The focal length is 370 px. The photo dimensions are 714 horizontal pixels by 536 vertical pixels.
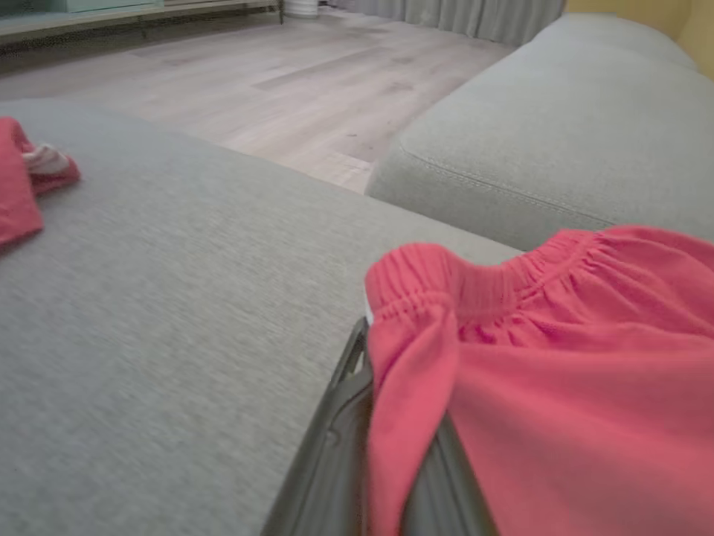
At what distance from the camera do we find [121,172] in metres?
0.25

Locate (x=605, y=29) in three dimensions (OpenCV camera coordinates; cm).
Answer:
(94.4, -91.1, 137.7)

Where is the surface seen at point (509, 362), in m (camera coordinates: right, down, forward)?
(0.052, 0.033, 0.121)

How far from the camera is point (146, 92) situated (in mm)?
1446

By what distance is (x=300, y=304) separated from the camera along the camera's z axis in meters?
0.16

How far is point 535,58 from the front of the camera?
75.6 centimetres

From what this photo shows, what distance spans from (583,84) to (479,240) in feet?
1.72

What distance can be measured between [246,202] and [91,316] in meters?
0.11

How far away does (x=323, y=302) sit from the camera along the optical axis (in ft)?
0.54

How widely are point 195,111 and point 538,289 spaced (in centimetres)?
144.4

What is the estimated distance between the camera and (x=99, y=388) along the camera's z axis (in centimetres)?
12.4

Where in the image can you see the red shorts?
(609, 357)

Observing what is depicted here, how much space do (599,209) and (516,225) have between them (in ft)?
0.26

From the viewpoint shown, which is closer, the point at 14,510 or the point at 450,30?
the point at 14,510

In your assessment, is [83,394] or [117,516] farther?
[83,394]

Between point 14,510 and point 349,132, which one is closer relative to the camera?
point 14,510

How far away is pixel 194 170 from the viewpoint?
0.866 ft

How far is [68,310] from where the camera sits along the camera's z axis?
0.493 ft
